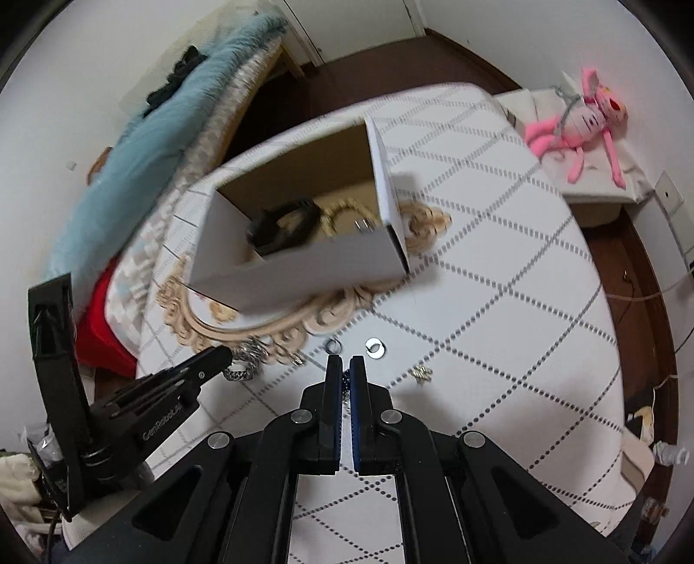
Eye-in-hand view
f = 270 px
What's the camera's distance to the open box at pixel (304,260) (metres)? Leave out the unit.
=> 0.174
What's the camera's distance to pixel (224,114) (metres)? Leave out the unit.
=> 0.632
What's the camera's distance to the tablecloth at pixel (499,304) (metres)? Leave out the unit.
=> 0.166
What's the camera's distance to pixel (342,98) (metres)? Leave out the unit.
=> 1.143
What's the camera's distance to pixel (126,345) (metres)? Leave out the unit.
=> 0.372
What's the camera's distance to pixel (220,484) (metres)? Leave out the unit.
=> 0.046
